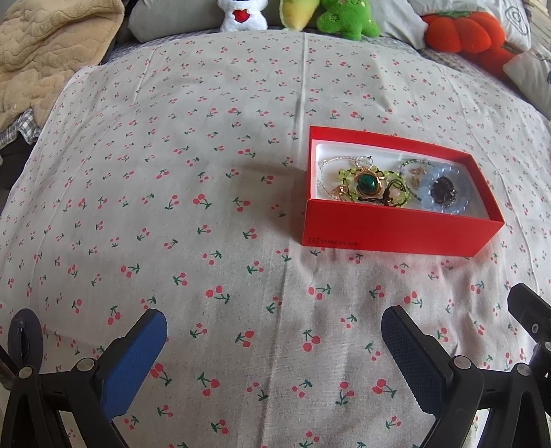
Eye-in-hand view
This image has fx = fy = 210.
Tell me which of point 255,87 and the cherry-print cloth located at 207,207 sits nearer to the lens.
The cherry-print cloth located at 207,207.
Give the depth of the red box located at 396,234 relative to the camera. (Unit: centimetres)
18.7 cm.
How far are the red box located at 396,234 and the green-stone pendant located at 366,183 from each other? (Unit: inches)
1.9 in.
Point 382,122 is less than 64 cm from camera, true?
Yes.
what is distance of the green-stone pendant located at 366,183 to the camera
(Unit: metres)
0.190 m.
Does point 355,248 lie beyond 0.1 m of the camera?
Yes.
